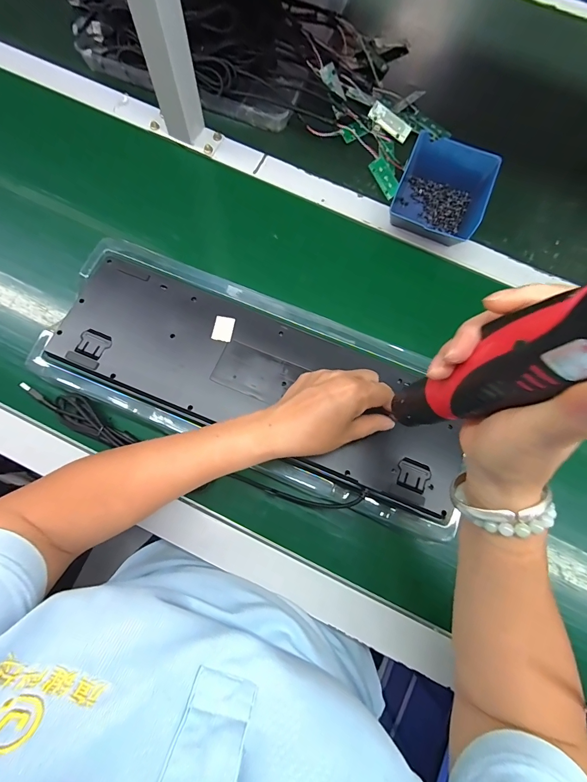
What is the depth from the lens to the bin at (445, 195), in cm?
44.2
